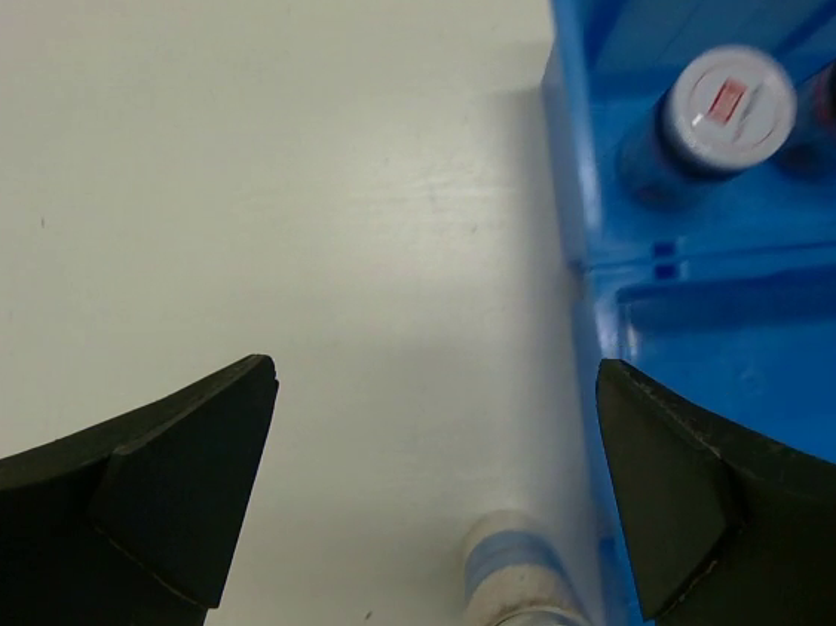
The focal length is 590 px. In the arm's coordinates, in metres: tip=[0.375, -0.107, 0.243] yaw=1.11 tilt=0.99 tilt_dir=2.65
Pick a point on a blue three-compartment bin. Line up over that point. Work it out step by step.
Blue three-compartment bin: at (780, 298)
Going straight down, the gripper lands at: (433, 366)
Gap right in the picture ~ 0.226 m
Gap up in the picture ~ 0.044 m
Picture right, in the arm's axes = (cos(yaw), sin(yaw)) = (cos(1.11), sin(1.11)) = (0.445, 0.896)
Picture up, in the arm's axes = (-sin(yaw), cos(yaw)) = (-0.896, 0.445)
Move = gap right * picture right + gap up * picture up = 0.226 * (0.445, 0.896) + 0.044 * (-0.896, 0.445) = (0.061, 0.222) m
Target = tip + move = (0.375, -0.107) + (0.061, 0.222) = (0.436, 0.115) m
Distance to move = sqrt(0.061**2 + 0.222**2) = 0.230 m
Lined up before moving (within 0.02 m)? 0.230 >= 0.02, so no
